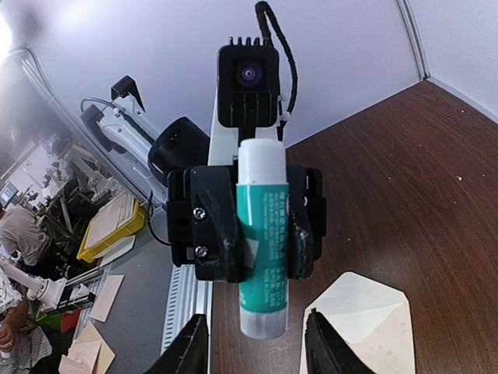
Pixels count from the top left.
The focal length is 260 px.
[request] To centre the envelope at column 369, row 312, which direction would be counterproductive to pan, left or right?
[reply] left
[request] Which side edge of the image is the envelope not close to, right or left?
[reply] left
